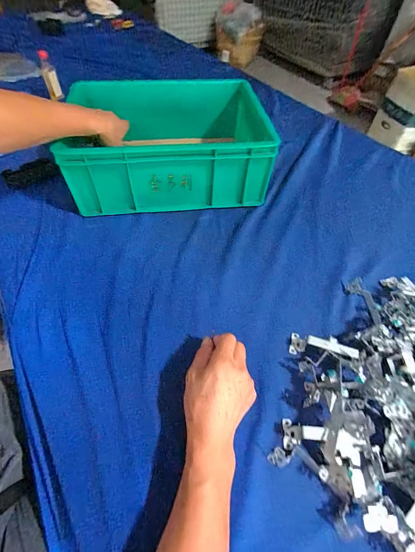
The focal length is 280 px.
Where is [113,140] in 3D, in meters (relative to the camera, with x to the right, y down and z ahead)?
(-0.179, -0.259, 0.533)

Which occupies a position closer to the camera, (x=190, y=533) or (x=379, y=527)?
(x=190, y=533)

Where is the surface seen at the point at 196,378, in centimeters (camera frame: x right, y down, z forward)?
(-1.4, 12.2, 33.4)

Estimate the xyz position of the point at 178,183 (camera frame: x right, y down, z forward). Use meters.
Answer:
(-0.057, -0.181, 0.548)

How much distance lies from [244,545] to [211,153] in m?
0.552

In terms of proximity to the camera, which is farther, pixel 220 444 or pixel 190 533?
pixel 220 444

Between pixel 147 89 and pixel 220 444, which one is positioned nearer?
pixel 220 444

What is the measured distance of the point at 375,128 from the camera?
1.883 m

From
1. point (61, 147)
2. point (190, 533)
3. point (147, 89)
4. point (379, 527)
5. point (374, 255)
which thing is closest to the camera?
point (190, 533)

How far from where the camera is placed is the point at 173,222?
1.874ft

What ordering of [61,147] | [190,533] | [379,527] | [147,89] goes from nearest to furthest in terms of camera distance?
[190,533] → [379,527] → [61,147] → [147,89]

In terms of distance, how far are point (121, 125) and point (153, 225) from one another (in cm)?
18.8

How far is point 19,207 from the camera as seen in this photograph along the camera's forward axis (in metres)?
0.577

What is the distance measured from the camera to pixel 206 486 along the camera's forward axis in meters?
0.278

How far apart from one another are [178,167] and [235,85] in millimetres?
323

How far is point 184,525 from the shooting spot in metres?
0.262

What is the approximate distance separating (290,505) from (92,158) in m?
0.564

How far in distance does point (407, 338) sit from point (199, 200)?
43.6cm

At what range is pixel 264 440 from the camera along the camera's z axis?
34.9 cm

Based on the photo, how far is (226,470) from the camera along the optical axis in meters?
0.302

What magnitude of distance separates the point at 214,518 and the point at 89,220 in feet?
1.723

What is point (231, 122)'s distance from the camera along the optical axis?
0.768 meters

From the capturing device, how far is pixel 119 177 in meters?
0.526
